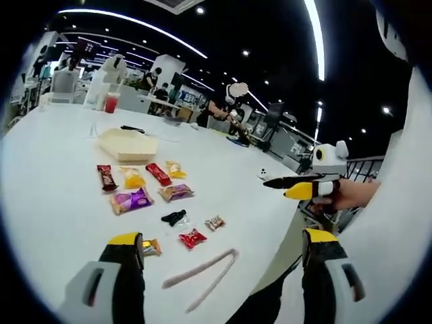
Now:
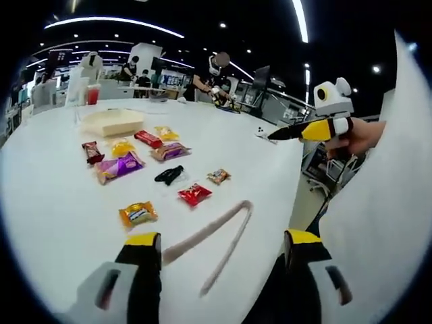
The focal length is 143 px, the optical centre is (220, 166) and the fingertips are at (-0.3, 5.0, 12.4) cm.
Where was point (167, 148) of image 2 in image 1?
[174, 189]
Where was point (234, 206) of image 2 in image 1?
[223, 252]
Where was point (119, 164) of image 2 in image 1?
[132, 200]
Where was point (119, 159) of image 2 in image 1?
[132, 195]
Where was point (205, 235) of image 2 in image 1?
[197, 272]
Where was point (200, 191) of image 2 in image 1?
[197, 237]
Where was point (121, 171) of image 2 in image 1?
[133, 206]
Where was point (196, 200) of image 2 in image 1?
[193, 243]
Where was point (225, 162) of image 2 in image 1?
[222, 206]
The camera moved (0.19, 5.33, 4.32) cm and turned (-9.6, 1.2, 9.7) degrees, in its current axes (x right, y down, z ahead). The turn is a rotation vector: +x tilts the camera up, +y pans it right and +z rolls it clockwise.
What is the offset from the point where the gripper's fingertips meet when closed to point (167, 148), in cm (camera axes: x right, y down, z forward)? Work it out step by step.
Match in image 1: (174, 189)
Lens distortion: too large to triangulate
Estimated depth ≈ 26.7 cm
Right of the camera ≈ -10.6 cm
Down from the camera ≈ -3.7 cm
From the fingertips = (right, down, depth) − fingertips = (-10.6, -3.7, 26.7) − (-0.3, 5.0, 12.4) = (-10.3, -8.7, 14.3) cm
If I closed now, would that point be between the fingertips? no
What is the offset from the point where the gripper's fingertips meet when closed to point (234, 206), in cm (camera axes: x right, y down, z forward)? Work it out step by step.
Match in image 1: (223, 252)
Lens distortion: too large to triangulate
Estimated depth ≈ 20.5 cm
Right of the camera ≈ 2.1 cm
Down from the camera ≈ 5.9 cm
From the fingertips = (right, down, depth) − fingertips = (2.1, 5.9, 20.5) − (-0.3, 5.0, 12.4) = (2.4, 0.9, 8.1) cm
If I closed now, would that point be between the fingertips? no
